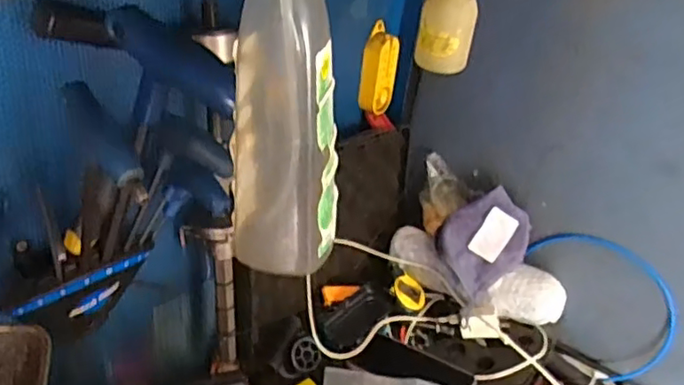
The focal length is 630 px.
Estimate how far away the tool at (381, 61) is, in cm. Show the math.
Edge pixels: (383, 21), (370, 113)
Physical size across the line of sight ≈ 12.5 cm
Size in the image = √((383 - 370)² + (113 - 21)²) = 93 px
Depth = focal length · physical size / size in the image = 630 · 12.5 / 93 = 84.7 cm
